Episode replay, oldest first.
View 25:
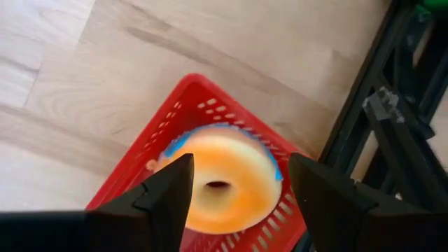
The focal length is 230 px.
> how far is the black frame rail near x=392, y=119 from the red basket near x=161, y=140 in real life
Approx. 16.3 cm.
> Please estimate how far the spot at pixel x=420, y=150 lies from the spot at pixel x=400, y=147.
Approx. 1.0 cm.
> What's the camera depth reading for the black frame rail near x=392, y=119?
Approx. 15.6 cm.
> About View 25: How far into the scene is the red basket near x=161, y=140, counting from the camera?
Approx. 16.5 cm.
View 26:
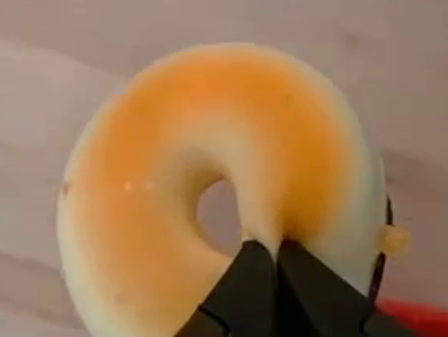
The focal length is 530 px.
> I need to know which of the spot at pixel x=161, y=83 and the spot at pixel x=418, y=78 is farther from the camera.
The spot at pixel x=418, y=78.
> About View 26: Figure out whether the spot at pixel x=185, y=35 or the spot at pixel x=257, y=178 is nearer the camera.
The spot at pixel x=257, y=178.
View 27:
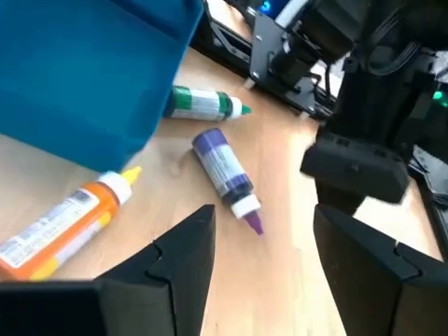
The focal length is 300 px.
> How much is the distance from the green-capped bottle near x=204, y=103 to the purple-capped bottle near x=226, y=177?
Approx. 9.3 cm.
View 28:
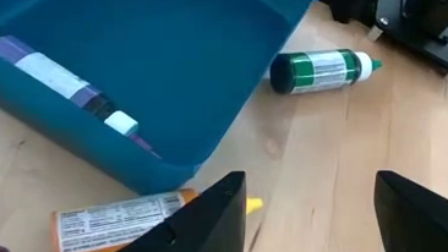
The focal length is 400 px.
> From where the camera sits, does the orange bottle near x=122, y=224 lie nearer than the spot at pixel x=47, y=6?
Yes.
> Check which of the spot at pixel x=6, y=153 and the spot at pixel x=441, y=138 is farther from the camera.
The spot at pixel x=441, y=138.
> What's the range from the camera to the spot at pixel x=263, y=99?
Approx. 33.4 cm.
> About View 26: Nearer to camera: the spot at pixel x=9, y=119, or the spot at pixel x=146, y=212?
The spot at pixel x=146, y=212.
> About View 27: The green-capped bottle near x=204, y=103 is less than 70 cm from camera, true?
Yes.
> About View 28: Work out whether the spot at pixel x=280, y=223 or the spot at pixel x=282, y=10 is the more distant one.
The spot at pixel x=282, y=10.
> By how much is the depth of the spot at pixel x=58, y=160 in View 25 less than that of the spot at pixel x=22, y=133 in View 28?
10.9 cm.
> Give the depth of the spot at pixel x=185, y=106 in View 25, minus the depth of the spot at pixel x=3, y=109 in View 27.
-5.3 cm.
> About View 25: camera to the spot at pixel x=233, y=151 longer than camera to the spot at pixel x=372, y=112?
No.
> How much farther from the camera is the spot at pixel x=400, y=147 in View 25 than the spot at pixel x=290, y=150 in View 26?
3.7 cm.
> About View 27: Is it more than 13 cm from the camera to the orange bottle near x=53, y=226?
Yes.
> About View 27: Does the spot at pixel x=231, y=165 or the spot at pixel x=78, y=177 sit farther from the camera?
The spot at pixel x=231, y=165.
